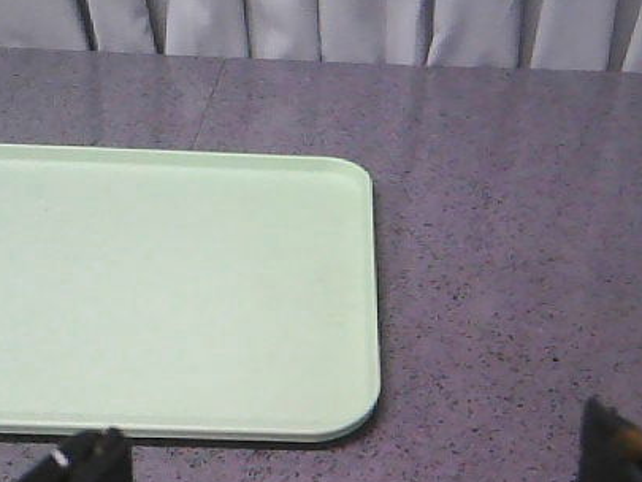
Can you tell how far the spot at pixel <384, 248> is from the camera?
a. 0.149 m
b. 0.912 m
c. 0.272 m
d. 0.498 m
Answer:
d. 0.498 m
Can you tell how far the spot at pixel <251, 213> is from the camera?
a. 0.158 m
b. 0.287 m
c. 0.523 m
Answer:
c. 0.523 m
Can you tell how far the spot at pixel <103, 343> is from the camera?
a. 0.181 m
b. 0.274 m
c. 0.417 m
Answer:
c. 0.417 m
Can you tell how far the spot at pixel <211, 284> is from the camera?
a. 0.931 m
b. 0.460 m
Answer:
b. 0.460 m
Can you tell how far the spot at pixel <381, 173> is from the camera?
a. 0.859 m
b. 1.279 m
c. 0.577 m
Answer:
c. 0.577 m
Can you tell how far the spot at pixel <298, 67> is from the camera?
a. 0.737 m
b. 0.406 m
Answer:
a. 0.737 m
